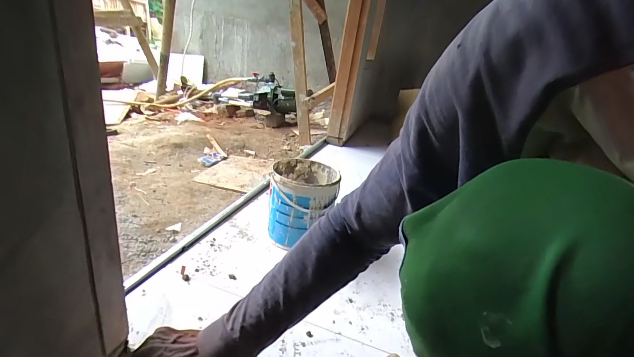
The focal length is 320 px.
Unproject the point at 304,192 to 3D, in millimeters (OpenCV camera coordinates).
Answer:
(-30, 34, 746)

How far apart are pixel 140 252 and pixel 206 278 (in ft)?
0.923

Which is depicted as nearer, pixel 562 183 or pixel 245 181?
pixel 562 183

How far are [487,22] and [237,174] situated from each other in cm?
125.4

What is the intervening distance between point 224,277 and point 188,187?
2.007ft

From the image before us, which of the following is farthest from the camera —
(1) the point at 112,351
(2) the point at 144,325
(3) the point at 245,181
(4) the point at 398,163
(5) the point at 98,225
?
(3) the point at 245,181

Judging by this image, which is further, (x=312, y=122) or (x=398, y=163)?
(x=312, y=122)

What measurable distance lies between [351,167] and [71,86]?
1326mm

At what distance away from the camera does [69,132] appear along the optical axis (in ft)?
1.057

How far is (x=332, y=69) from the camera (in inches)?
94.34

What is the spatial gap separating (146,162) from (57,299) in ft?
3.712

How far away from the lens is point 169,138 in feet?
5.262

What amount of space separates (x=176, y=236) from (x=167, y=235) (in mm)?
24

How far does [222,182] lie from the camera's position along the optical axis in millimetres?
1273

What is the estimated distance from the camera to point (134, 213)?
98.7 cm

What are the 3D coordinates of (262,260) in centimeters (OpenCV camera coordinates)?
(-13.1, 19.7, 75.5)

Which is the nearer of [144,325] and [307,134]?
[144,325]

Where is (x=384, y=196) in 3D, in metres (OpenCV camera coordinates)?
(0.072, 0.020, 0.340)

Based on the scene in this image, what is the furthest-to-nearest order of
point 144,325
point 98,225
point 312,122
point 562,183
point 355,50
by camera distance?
point 312,122 → point 355,50 → point 144,325 → point 98,225 → point 562,183

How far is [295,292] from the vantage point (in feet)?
1.382

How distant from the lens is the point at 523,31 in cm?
19.0

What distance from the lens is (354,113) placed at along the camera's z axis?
2.205 metres

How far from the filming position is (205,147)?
162.1cm
